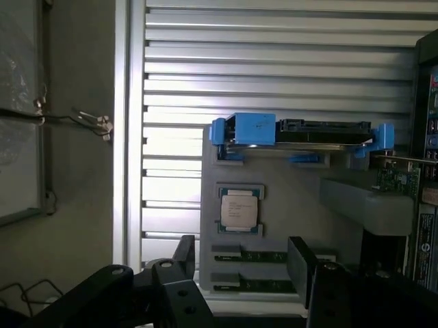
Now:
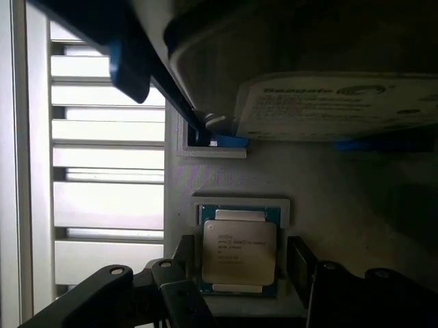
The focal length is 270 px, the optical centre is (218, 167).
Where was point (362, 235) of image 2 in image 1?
[300, 204]
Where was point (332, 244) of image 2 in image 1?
[285, 208]
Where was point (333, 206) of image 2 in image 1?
[286, 189]
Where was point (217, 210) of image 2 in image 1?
[228, 190]
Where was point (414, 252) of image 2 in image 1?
[326, 212]
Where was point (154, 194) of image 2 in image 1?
[196, 183]
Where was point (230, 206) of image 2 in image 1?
[235, 188]
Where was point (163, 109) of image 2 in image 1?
[201, 140]
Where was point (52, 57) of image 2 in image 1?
[145, 113]
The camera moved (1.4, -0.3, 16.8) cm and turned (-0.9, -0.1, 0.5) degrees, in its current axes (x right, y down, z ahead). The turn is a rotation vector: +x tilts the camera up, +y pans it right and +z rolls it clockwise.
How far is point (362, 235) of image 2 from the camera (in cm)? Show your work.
Match in image 1: (300, 204)
Lens distortion: small
Without the rotation = (300, 204) rotated by (0.9, 0.1, -0.5) degrees = (301, 199)
Shift in x = 301 - 362 = -61 px
Pixels from centre = 301 - 218 = 83 px
Depth = (focal length * move right - pixels from centre * move ahead) / shift = (270 * 1.4 - 83 * 16.8) / (-61) = (378 - 1394.4) / (-61) = -1016.4 / (-61) = 16.7 cm
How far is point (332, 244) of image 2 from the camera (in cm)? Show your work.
Match in image 1: (285, 208)
Lens distortion: small
Without the rotation = (285, 208) rotated by (0.9, 0.1, -0.5) degrees = (286, 203)
Shift in x = 286 - 332 = -46 px
Pixels from centre = 286 - 218 = 68 px
Depth = (focal length * move right - pixels from centre * move ahead) / shift = (270 * 1.4 - 68 * 16.8) / (-46) = (378 - 1142.4) / (-46) = -764.4 / (-46) = 16.6 cm
